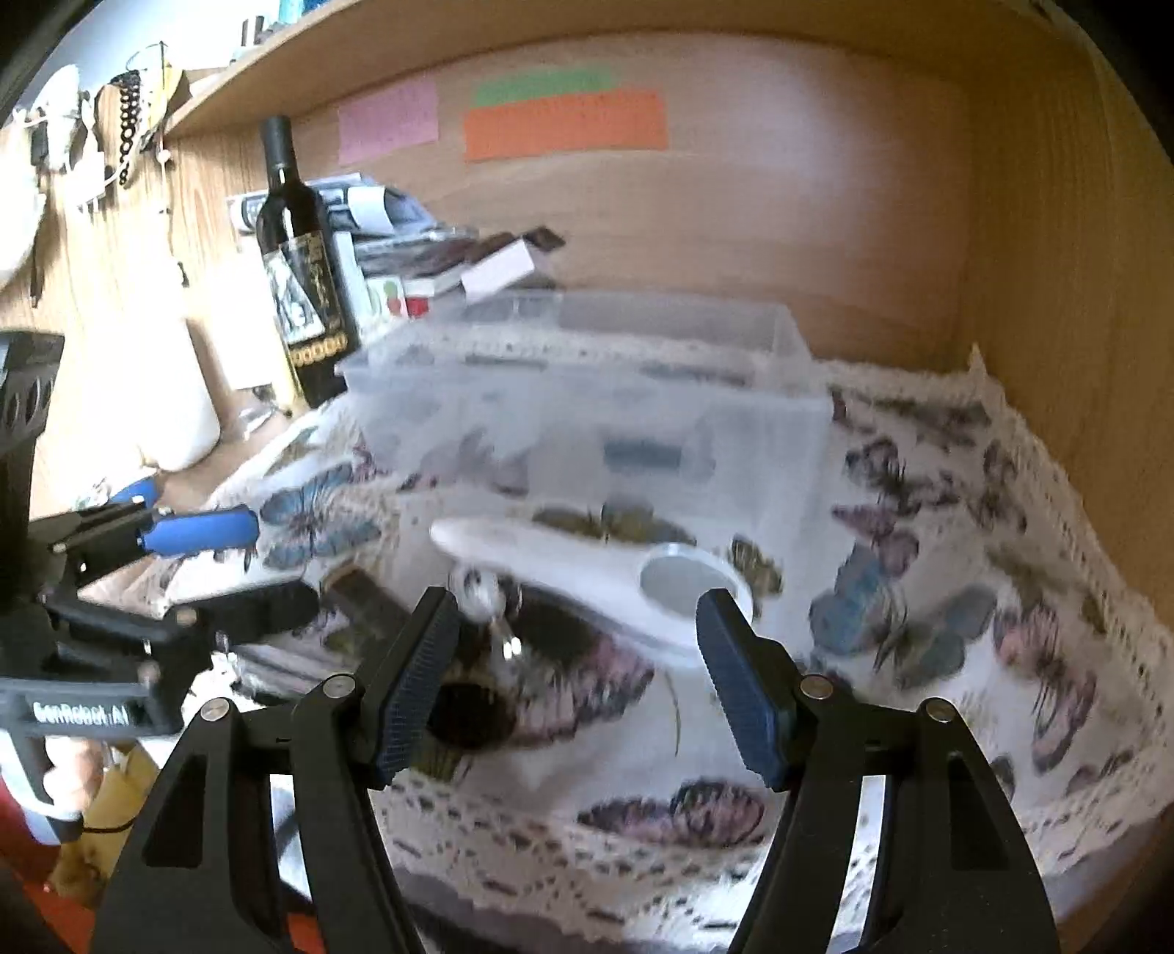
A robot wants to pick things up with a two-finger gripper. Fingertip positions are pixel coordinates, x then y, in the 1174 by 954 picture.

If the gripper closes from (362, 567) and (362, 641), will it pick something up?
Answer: No

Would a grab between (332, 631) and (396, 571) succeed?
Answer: Yes

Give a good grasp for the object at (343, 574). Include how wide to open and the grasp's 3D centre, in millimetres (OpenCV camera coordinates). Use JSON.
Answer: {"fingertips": [[324, 628], [397, 571]], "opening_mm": 45, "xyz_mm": [-96, 51, 184]}

